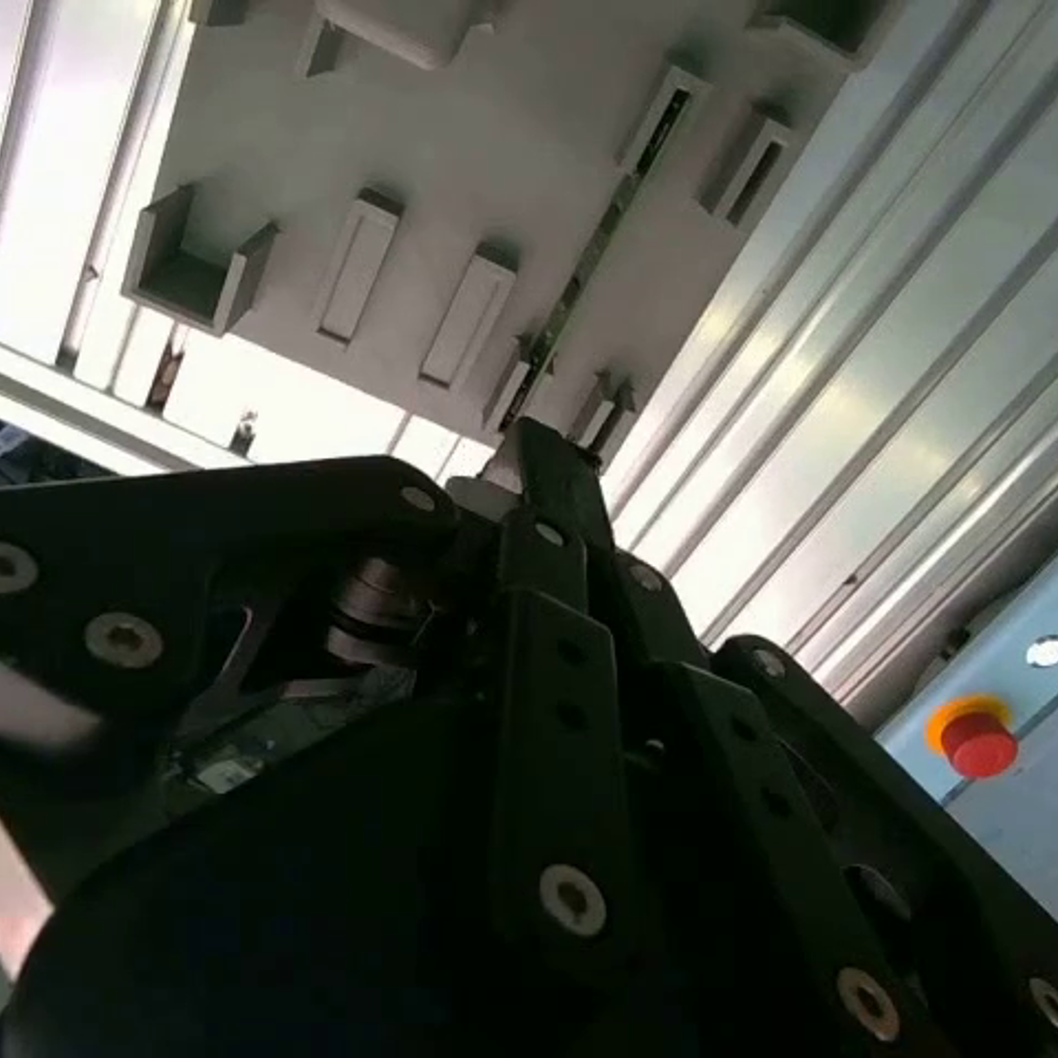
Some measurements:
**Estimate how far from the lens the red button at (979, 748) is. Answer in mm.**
378

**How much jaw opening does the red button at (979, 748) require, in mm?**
27

